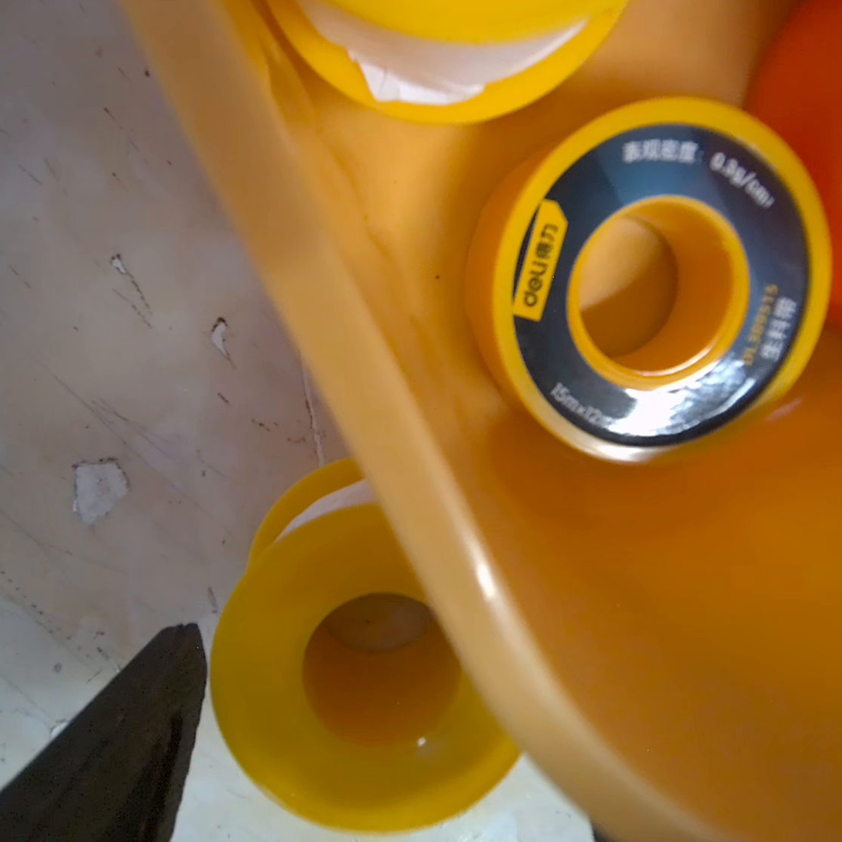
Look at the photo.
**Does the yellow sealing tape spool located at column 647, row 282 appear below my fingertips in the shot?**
No.

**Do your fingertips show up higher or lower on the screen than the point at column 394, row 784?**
In the picture, the fingertips appear higher than the point at column 394, row 784.

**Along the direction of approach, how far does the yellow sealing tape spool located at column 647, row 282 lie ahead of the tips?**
About 3.0 cm.

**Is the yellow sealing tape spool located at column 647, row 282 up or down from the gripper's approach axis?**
The gripper should go up.

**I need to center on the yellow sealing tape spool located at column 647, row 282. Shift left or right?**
Going by the photo, right.

